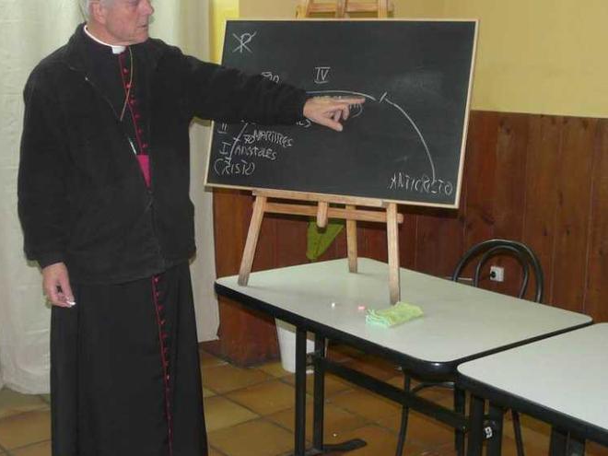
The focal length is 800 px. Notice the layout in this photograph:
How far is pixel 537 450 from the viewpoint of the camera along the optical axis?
3084 millimetres

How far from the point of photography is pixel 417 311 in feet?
7.67

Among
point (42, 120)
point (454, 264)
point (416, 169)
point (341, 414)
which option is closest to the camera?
point (42, 120)

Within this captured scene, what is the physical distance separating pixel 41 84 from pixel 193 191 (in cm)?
170

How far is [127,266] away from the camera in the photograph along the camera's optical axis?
216 cm

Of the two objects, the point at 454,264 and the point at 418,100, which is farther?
the point at 454,264

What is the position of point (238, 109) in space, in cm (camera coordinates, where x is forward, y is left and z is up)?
(241, 20, 36)

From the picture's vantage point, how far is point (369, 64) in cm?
265

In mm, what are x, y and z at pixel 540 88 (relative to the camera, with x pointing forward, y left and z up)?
(3672, -1083, 638)

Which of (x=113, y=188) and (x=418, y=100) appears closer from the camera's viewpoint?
(x=113, y=188)

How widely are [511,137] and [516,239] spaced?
487 mm

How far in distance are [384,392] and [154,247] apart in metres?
0.85

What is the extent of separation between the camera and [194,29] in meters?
3.67

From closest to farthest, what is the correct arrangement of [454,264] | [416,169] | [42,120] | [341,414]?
[42,120], [416,169], [341,414], [454,264]

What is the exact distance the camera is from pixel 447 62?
99.6 inches

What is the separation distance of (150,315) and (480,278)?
7.16ft

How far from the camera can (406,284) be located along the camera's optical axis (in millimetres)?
2760

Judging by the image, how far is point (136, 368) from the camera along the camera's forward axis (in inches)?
87.8

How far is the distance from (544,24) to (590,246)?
3.37 ft

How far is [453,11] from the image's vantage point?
412 cm

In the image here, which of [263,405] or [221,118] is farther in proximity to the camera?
[263,405]

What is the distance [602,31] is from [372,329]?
6.38ft

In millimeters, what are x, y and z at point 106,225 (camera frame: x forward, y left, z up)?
(2133, 528, 7)
